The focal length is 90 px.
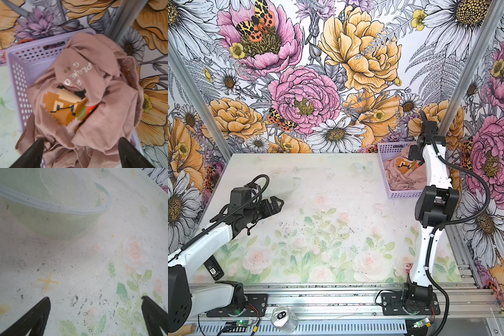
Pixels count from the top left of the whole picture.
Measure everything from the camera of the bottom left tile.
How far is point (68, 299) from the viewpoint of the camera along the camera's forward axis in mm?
184

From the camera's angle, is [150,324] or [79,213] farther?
[79,213]

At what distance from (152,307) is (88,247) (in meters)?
0.157

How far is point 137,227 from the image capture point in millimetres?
288

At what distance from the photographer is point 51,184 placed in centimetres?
20.2

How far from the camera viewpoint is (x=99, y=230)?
0.756ft

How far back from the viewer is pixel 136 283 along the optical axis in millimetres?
252

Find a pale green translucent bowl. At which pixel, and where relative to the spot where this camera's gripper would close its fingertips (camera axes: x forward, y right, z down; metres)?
(52, 223), offset (0.098, -0.071, -0.100)

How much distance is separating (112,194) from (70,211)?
0.149 metres

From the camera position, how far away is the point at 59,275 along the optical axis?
0.184 metres

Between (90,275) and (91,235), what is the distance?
8.5 cm

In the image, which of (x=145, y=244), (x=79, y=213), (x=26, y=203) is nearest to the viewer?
(x=26, y=203)

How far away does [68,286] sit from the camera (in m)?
0.187

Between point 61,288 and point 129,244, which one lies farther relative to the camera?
point 129,244

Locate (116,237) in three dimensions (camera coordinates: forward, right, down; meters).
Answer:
(0.248, 0.089, -0.039)

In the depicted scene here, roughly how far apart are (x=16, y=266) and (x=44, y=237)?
2.38 inches

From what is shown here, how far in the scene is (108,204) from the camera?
9.95 inches

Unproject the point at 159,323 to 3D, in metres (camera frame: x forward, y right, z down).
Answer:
(0.066, 0.057, 0.050)
